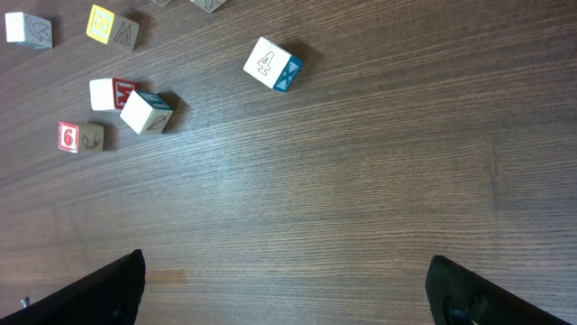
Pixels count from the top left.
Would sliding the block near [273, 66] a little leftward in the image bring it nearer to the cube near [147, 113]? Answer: yes
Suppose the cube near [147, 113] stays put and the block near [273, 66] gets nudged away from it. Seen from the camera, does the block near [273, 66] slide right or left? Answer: right
